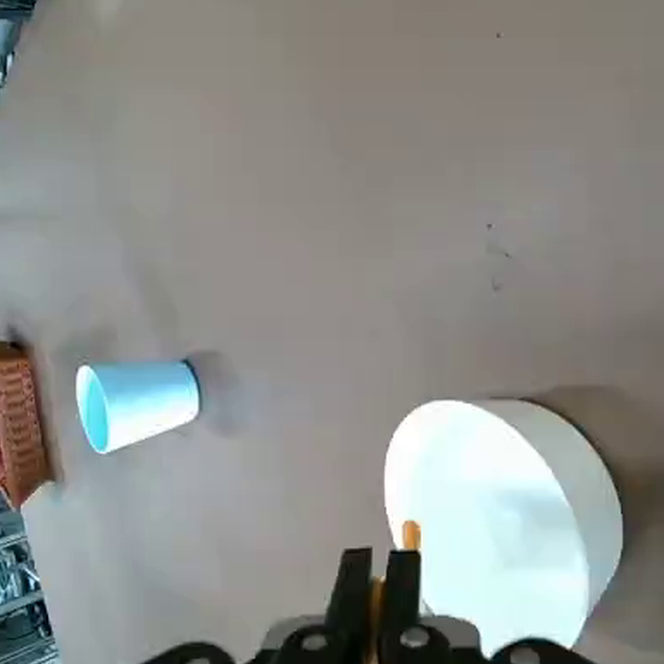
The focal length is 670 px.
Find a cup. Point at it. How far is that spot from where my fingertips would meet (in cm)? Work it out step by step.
Where the fingertips would meet: at (386, 578), depth ≈ 15.6 cm
Cup: at (135, 400), depth ≈ 54.6 cm
Ahead = object depth − fingertip depth = 54.6 − 15.6 = 39.0 cm
Right of the fingertips ≈ -22.7 cm
Down from the fingertips ≈ -0.8 cm
Straight-line distance = √(ahead² + right² + down²) = √(39.0² + (-22.7)² + (-0.8)²) = 45.1 cm
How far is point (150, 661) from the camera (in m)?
0.105
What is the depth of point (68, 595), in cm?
122.1
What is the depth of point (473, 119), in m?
0.306
